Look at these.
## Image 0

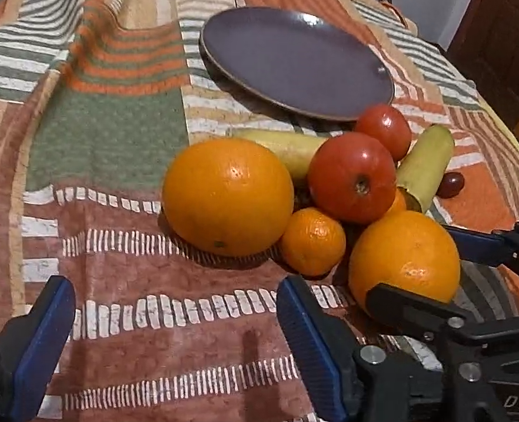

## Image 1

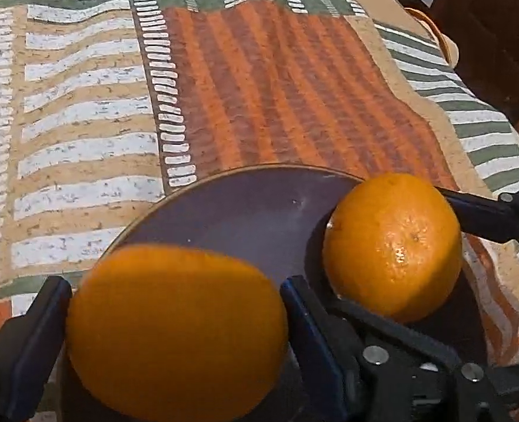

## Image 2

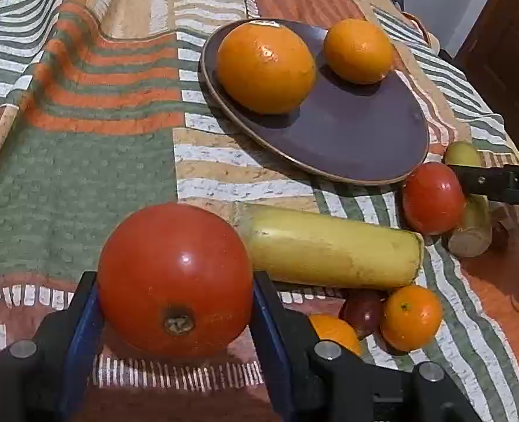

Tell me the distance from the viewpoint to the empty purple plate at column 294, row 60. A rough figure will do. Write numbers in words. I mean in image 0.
thirty-four centimetres
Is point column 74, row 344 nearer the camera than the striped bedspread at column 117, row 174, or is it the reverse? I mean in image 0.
point column 74, row 344
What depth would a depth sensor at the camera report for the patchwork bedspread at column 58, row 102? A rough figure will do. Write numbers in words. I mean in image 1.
seventeen centimetres
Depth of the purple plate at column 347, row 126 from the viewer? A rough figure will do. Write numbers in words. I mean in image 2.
twenty-seven centimetres
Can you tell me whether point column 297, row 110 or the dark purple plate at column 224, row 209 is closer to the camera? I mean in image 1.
the dark purple plate at column 224, row 209
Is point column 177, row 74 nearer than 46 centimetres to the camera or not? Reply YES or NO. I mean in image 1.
YES
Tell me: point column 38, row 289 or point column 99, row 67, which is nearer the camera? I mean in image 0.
point column 38, row 289
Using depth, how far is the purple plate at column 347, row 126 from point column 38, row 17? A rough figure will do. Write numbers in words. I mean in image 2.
twenty-eight centimetres
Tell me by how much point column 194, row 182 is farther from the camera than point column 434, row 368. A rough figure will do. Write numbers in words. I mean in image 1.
six centimetres
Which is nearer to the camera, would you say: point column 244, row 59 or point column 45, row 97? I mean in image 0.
point column 45, row 97
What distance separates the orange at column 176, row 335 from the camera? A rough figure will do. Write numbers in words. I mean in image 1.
eight centimetres
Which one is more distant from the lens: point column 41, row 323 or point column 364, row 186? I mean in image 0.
point column 364, row 186
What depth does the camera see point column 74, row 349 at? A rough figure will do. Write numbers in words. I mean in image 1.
eight centimetres
